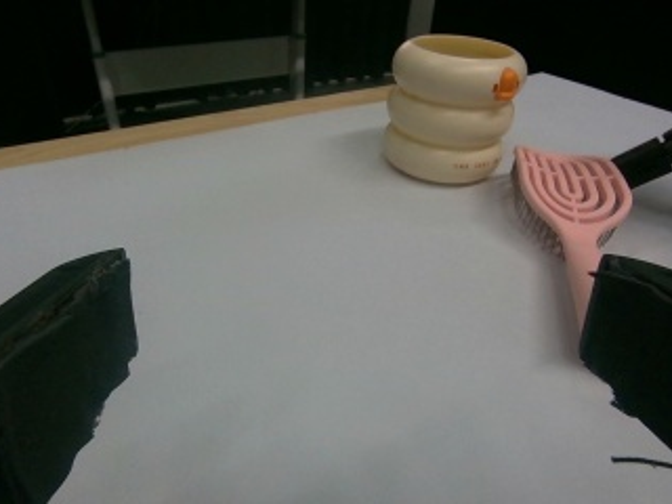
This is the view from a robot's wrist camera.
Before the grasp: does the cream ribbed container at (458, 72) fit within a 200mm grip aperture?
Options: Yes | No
Yes
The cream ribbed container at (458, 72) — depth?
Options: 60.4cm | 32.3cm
32.3cm
